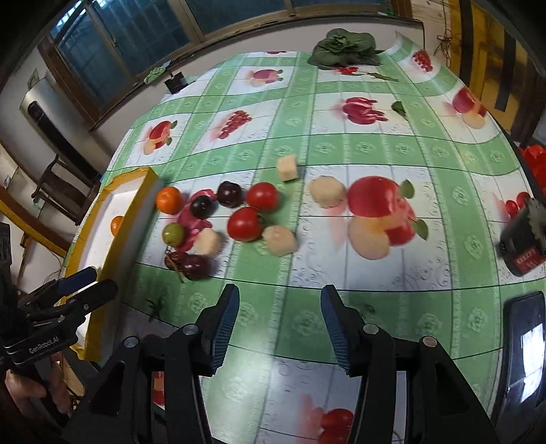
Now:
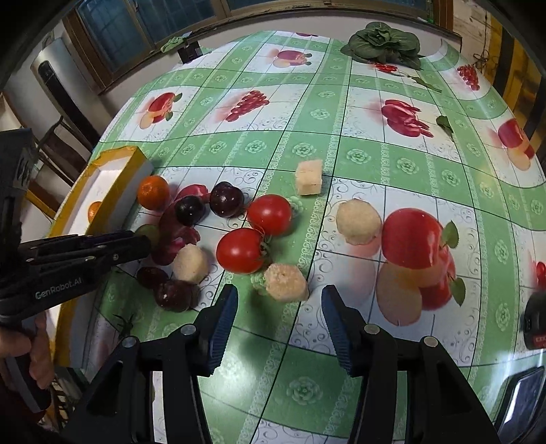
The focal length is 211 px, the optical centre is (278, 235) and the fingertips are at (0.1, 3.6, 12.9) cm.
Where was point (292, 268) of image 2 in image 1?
[283, 227]
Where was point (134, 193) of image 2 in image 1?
[151, 204]
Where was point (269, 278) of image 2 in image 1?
[266, 236]
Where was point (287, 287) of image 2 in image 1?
[281, 240]
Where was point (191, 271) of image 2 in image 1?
[209, 246]
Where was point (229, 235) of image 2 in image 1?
[234, 214]
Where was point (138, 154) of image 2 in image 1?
[150, 173]
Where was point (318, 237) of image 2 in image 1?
[300, 207]
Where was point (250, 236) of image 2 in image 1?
[250, 212]
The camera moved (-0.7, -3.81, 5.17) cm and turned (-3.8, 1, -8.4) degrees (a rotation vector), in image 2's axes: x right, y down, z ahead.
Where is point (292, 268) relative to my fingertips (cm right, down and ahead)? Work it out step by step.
In image 1: (283, 227)
Lens distortion: small
Corrected for the turn = (283, 227) rotated by (3.8, -1, 8.4) degrees = (281, 214)
Parallax in y = 214 - 268 = -54 px
Pixels from centre = 214 - 235 = -21 px
Depth = (focal length · move down - pixels from centre · move ahead) / parallax = (211 · (-3.81) - (-21) · 5.17) / (-54) = (-803.91 - (-108.57)) / (-54) = -695.34 / (-54) = 12.9 cm
Right of the camera = (x - centre x) · depth / focal length = (292 - 278) · 12.9 / 211 = 0.9 cm
Down from the camera = (y - centre y) · depth / focal length = (268 - 235) · 12.9 / 211 = 2.0 cm
Offset = (right, down, depth) - fingertips = (0.9, 2.0, 12.9) - (0.1, 3.6, 12.9) = (0.8, -1.6, 0.0) cm
If I closed now, would that point be between the fingertips? maybe
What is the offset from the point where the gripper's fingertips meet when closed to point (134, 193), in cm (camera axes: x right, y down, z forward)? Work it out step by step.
In image 1: (151, 204)
Lens distortion: large, but it mostly cancels out here
Corrected for the turn = (151, 204) rotated by (3.8, -1, 8.4) degrees = (151, 170)
Parallax in y = 170 - 193 = -23 px
Pixels from centre = 170 - 235 = -65 px
Depth = (focal length · move down - pixels from centre · move ahead) / parallax = (211 · (-3.81) - (-65) · 5.17) / (-23) = (-803.91 - (-336.05)) / (-23) = -467.86 / (-23) = 20.3 cm
Right of the camera ≈ -17.1 cm
Down from the camera ≈ -4.9 cm
Offset = (right, down, depth) - fingertips = (-17.1, -4.9, 20.3) - (0.1, 3.6, 12.9) = (-17.2, -8.5, 7.4) cm
If I closed now, would that point be between the fingertips? no
